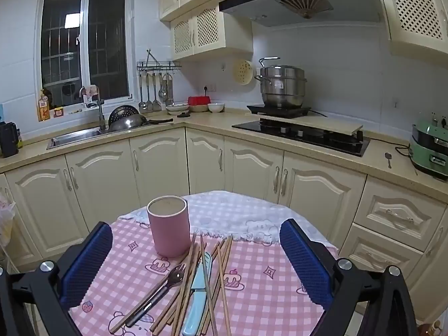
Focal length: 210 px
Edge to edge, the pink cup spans 0.078 m.
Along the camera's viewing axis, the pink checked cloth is 0.249 m out.
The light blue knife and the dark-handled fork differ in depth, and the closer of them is the light blue knife.
